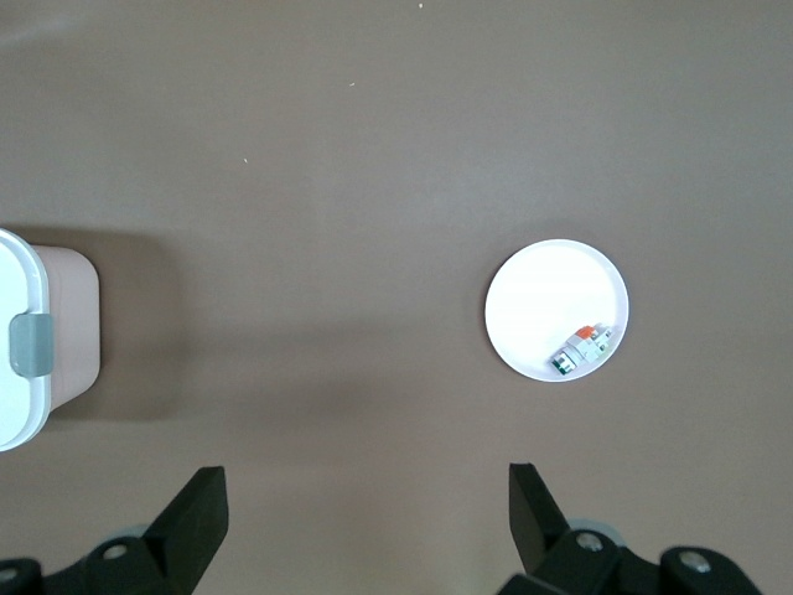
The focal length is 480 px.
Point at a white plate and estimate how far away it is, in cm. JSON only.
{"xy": [558, 285], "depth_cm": 62.6}
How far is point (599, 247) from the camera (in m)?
0.626
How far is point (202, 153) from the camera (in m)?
0.615
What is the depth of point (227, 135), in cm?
61.3
